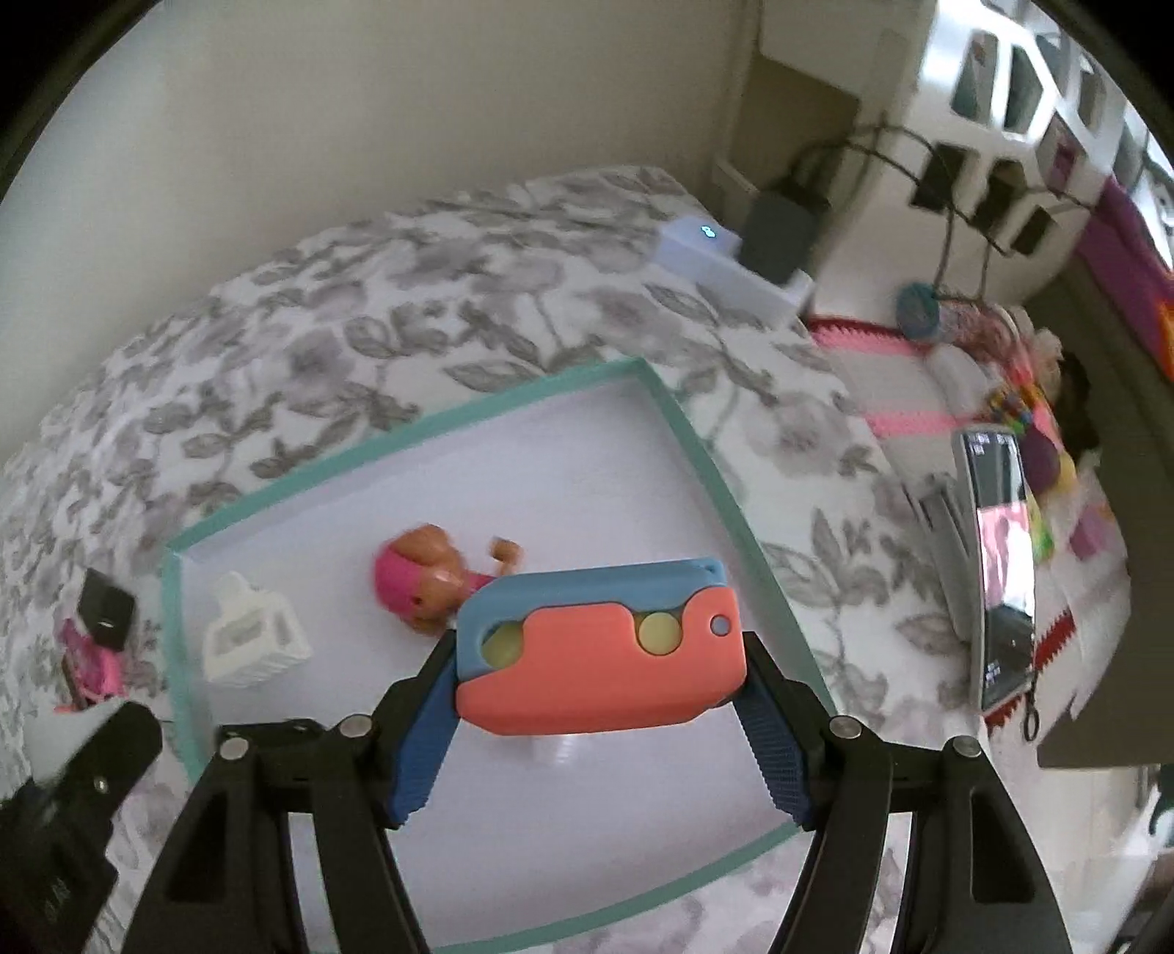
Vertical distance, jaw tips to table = 6.9 centimetres
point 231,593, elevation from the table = 2.7 centimetres
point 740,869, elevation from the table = 0.0 centimetres
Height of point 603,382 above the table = 2.2 centimetres
